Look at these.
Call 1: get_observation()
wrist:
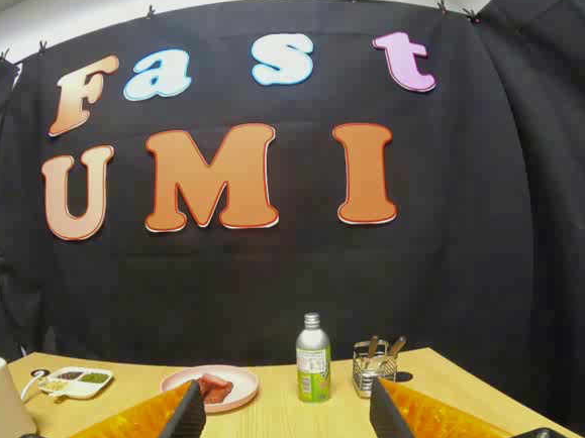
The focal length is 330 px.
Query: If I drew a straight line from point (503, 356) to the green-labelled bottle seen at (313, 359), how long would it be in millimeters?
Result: roughly 588 mm
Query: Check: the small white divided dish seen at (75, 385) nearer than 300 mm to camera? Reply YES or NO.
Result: NO
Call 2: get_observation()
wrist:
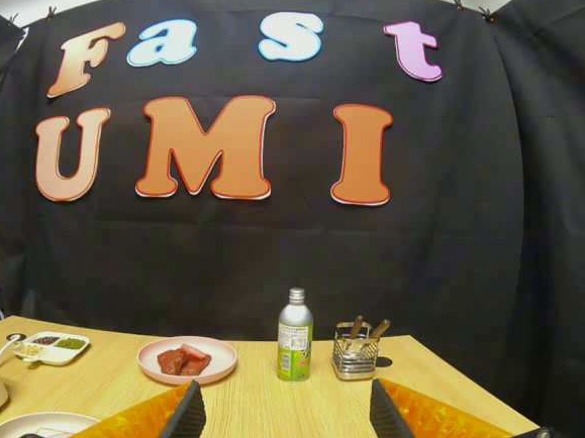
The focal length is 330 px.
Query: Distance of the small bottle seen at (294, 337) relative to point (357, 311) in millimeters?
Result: roughly 355 mm
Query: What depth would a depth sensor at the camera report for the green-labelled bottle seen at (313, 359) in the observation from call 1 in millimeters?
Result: roughly 536 mm
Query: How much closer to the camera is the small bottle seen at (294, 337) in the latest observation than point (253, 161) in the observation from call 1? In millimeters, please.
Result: 330 mm
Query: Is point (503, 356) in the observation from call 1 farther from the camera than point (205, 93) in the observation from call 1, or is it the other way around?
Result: point (205, 93) in the observation from call 1
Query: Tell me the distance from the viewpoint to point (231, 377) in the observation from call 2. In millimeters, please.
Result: roughly 561 mm
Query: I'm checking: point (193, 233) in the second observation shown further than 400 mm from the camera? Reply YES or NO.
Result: YES
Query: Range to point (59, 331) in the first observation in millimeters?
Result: roughly 879 mm
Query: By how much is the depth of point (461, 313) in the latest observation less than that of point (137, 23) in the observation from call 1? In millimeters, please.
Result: 173 mm
